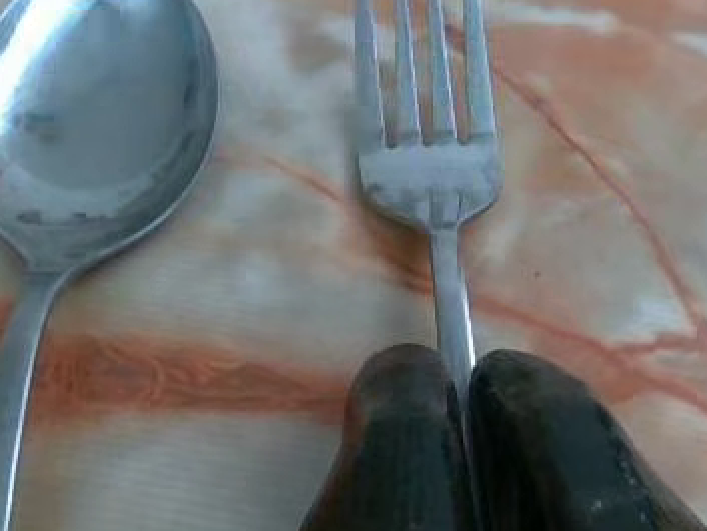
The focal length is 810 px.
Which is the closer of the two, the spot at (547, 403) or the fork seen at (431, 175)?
The spot at (547, 403)
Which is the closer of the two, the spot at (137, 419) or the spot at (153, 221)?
The spot at (137, 419)
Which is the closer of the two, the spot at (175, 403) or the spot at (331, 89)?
The spot at (175, 403)
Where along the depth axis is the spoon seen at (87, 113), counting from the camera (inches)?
Approx. 5.4 inches
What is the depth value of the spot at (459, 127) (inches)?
Approx. 5.9 inches
